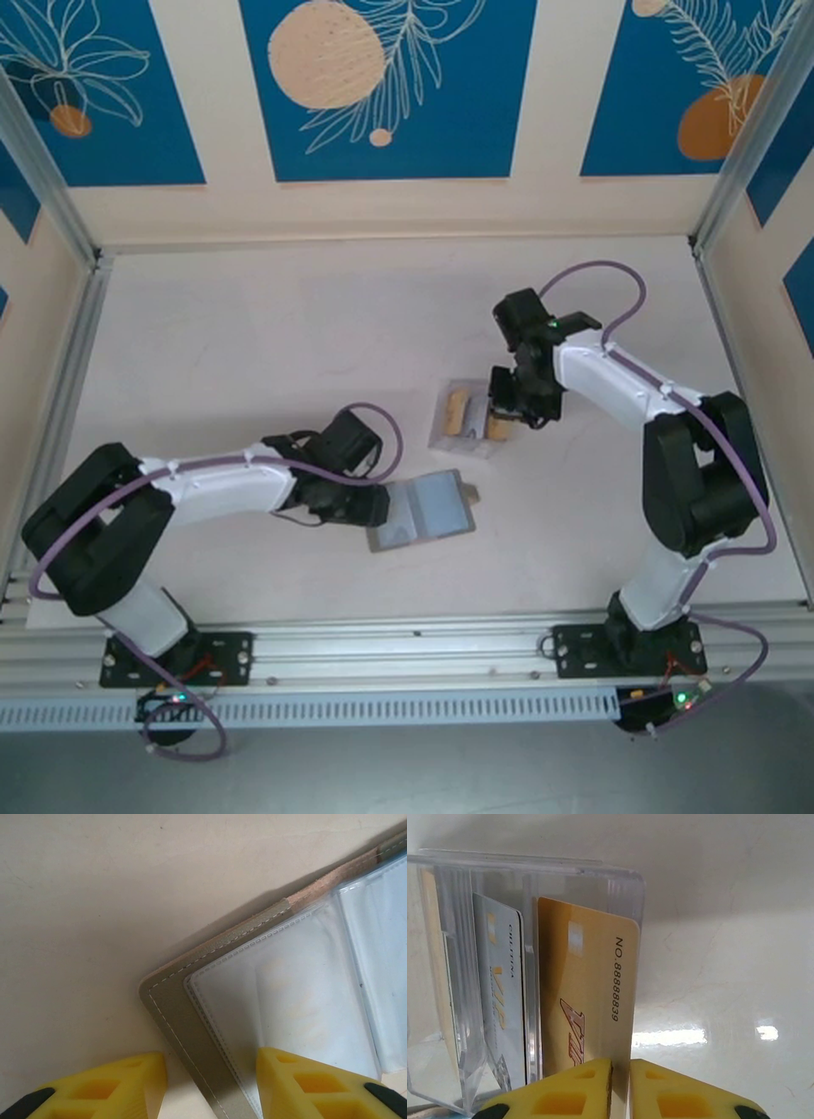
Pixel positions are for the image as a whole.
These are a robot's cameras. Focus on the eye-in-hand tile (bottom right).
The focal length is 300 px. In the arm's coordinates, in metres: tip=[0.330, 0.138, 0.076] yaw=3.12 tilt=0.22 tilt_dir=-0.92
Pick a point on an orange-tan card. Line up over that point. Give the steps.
Orange-tan card: pixel (591, 988)
Spot straight below the gripper: (620, 1073)
Gap right in the picture ≈ -0.011 m
Gap up in the picture ≈ 0.025 m
Picture right, in the arm's axes = (cos(yaw), sin(yaw)) = (cos(3.12), sin(3.12)) = (-1.000, 0.022)
Picture up, in the arm's axes = (-sin(yaw), cos(yaw)) = (-0.022, -1.000)
Move = gap right · picture right + gap up · picture up = -0.011 · (-1.000, 0.022) + 0.025 · (-0.022, -1.000) = (0.010, -0.025) m
Target = tip + move = (0.330, 0.138) + (0.010, -0.025) = (0.340, 0.113) m
Distance to move = √(0.010² + (-0.025)²) = 0.027 m
Lined up to begin with (within 0.02 m)? 0.027 ≥ 0.02, so no
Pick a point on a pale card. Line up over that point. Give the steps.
Pale card: pixel (499, 988)
Spot straight below the gripper: (620, 1073)
Gap right in the picture ≈ -0.051 m
Gap up in the picture ≈ 0.017 m
Picture right, in the arm's axes = (cos(yaw), sin(yaw)) = (cos(3.12), sin(3.12)) = (-1.000, 0.022)
Picture up, in the arm's axes = (-sin(yaw), cos(yaw)) = (-0.022, -1.000)
Move = gap right · picture right + gap up · picture up = -0.051 · (-1.000, 0.022) + 0.017 · (-0.022, -1.000) = (0.051, -0.018) m
Target = tip + move = (0.330, 0.138) + (0.051, -0.018) = (0.381, 0.120) m
Distance to move = √(0.051² + (-0.018)²) = 0.054 m
Lined up to begin with (within 0.02 m)? 0.054 ≥ 0.02, so no
